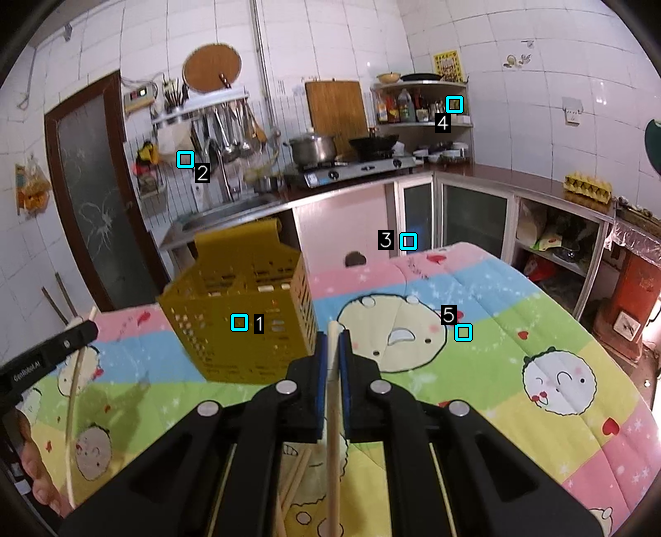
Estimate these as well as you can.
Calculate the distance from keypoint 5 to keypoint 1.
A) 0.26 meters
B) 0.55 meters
A) 0.26 meters
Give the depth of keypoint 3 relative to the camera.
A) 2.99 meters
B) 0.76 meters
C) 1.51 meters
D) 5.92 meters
C) 1.51 meters
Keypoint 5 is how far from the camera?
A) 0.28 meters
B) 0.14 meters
A) 0.28 meters
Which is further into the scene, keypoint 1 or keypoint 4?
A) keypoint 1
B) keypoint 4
B) keypoint 4
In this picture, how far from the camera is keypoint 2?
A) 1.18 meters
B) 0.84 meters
A) 1.18 meters
